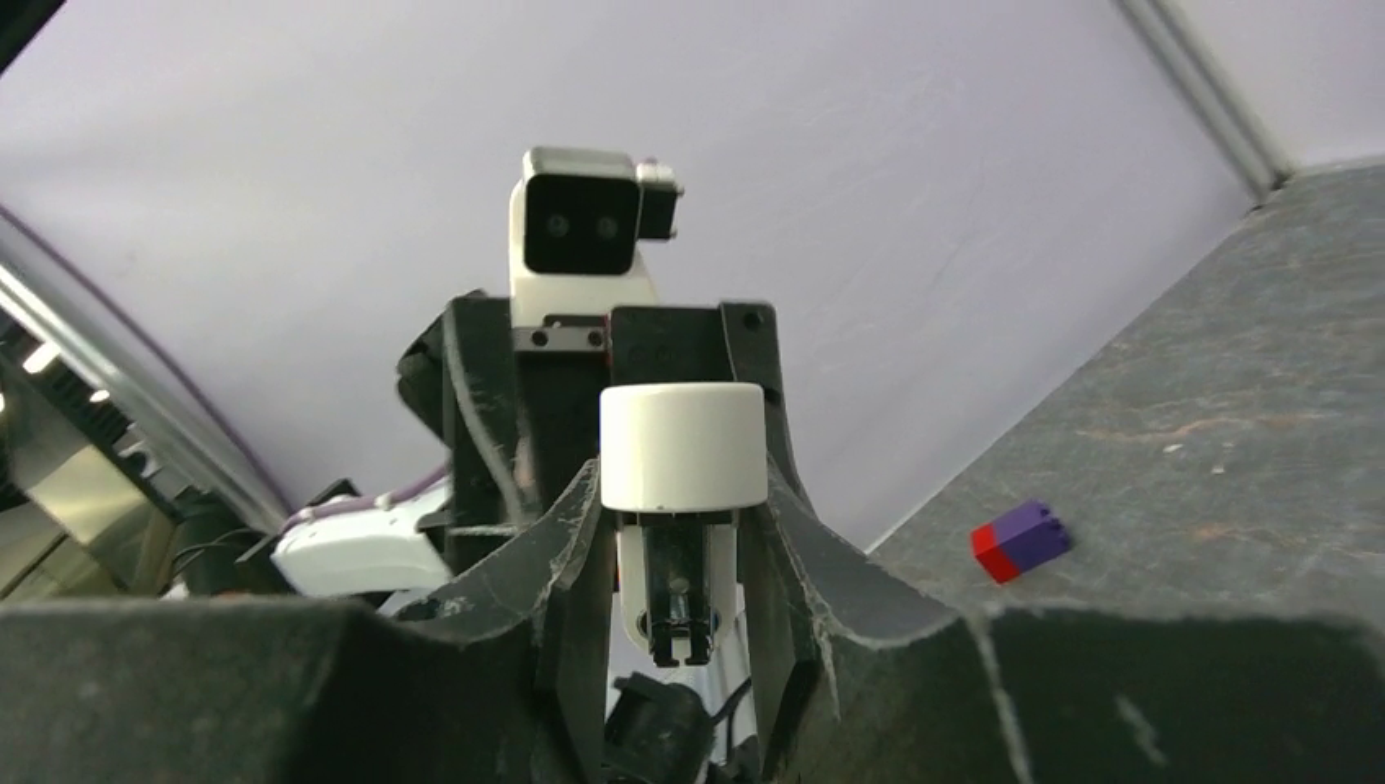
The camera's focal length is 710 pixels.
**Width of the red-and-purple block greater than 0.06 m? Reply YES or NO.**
NO

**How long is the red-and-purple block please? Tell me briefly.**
0.064 m end to end.

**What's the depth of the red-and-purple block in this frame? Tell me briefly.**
Roughly 0.515 m from the viewpoint.

